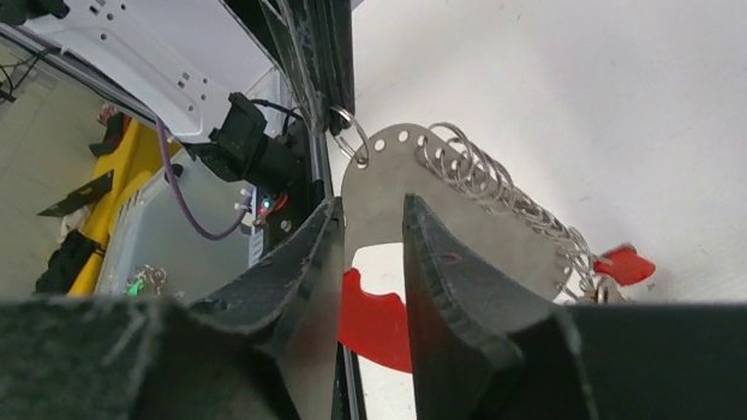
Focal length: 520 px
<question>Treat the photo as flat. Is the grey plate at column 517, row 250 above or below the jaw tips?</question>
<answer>Below.</answer>
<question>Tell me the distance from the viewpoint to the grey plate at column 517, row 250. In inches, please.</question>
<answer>About 8.3 inches.</answer>
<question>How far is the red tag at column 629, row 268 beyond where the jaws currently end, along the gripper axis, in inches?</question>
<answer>About 2.3 inches.</answer>
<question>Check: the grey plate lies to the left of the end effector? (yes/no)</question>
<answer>No.</answer>
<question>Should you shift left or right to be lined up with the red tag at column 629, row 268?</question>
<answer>Right.</answer>
